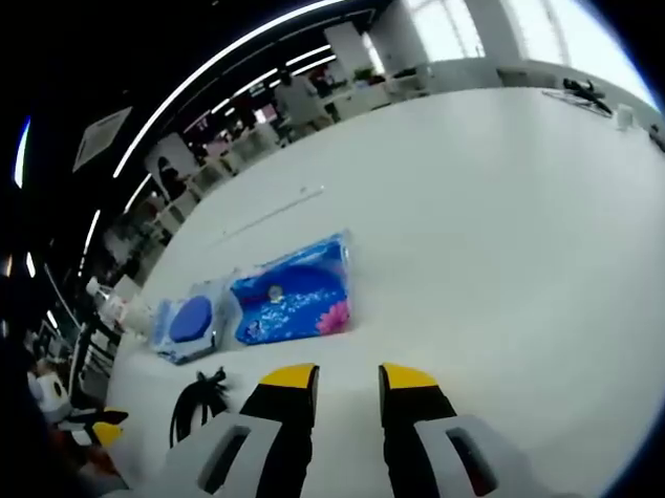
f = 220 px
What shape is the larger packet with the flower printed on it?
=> Roughly rectangular
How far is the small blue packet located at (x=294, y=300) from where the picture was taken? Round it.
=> Its depth is about 20 cm.
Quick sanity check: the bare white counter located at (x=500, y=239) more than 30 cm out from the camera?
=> nope
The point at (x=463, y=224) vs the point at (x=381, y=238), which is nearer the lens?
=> Pretty sure it's the point at (x=463, y=224).
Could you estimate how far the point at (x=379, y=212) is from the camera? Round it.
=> The camera is 26 cm from the point at (x=379, y=212).
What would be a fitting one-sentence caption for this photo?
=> A gripper with yellow-marked fingers reaches over a white table holding blue plastic packets and a black cable in a large office.
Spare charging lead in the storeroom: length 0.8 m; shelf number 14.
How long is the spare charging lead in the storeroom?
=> 0.8 m
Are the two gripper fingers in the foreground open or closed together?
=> Open
